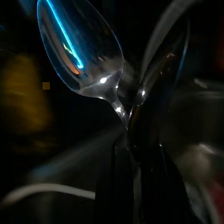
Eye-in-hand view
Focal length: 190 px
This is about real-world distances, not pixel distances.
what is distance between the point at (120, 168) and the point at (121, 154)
0.6 cm
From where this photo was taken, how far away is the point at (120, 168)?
Maybe 7.5 cm.
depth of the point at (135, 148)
Roughly 8.2 cm from the viewpoint.
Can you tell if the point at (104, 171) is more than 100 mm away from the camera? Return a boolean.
false
